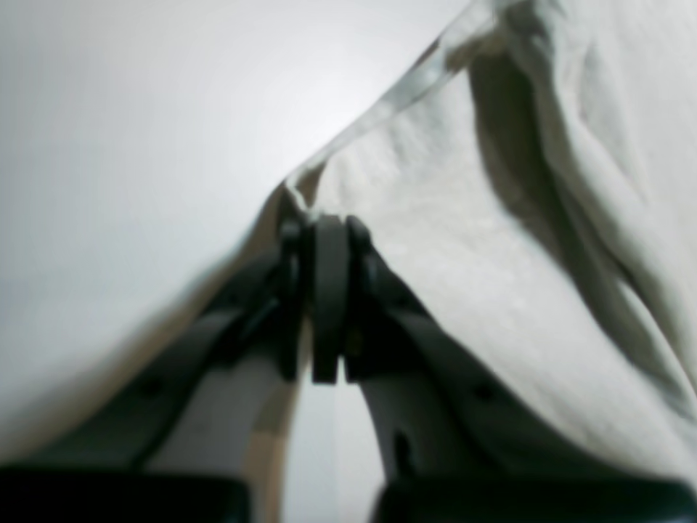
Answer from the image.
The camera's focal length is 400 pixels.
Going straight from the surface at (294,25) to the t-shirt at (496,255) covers 116 mm.
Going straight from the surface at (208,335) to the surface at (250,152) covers 72 mm.
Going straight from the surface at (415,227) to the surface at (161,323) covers 95 mm.
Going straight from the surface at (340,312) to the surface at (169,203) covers 63 mm.
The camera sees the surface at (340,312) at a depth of 95 mm.
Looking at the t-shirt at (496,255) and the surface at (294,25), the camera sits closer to the surface at (294,25).
